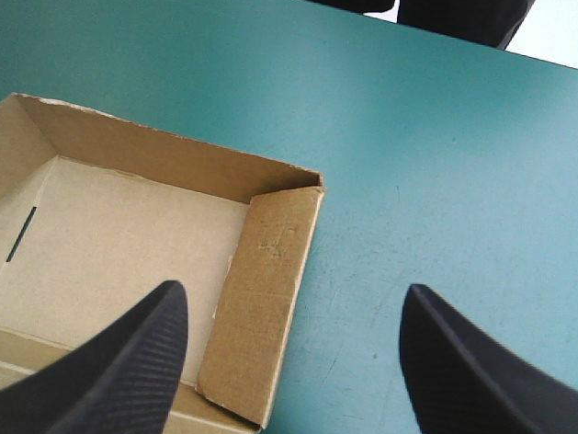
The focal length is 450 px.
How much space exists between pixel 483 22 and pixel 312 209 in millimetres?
411

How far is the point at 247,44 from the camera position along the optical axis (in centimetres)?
53.2

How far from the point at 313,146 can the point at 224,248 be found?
0.146 metres

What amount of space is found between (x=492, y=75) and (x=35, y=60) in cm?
52.7

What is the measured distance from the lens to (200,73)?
518mm

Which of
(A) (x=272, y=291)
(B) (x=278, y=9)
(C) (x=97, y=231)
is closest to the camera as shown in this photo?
(A) (x=272, y=291)

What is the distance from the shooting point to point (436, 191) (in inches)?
18.66

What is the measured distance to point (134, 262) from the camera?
0.440 meters

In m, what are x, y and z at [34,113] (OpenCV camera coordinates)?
(-0.226, -0.092, 0.403)

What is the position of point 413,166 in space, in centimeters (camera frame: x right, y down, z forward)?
(13.3, -5.4, 48.3)

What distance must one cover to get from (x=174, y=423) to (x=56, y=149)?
301 mm

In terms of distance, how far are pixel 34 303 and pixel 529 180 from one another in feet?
1.650

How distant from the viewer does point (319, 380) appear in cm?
41.3

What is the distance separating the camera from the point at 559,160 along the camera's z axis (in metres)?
0.488

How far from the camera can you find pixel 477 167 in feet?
1.587

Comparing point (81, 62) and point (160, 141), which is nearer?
point (160, 141)

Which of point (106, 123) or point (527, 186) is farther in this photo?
point (527, 186)

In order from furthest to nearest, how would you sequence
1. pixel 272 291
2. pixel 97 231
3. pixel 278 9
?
pixel 278 9, pixel 97 231, pixel 272 291

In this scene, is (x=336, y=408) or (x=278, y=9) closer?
(x=336, y=408)

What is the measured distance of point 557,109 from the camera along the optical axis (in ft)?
1.670

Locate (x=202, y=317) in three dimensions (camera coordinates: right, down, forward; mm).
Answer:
(-80, 92, 425)

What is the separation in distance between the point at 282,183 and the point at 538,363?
0.283 meters

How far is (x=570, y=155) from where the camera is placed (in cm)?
49.0
